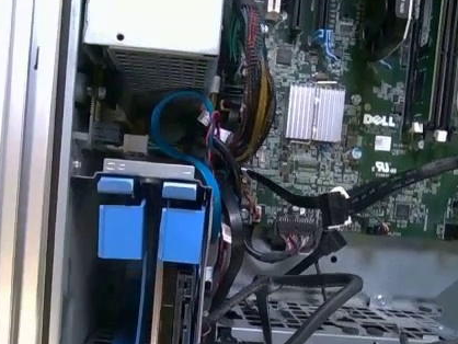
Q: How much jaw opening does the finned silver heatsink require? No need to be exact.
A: 0.04 m.
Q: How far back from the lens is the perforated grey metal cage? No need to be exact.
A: 0.33 m.
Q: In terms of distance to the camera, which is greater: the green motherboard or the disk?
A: The green motherboard.
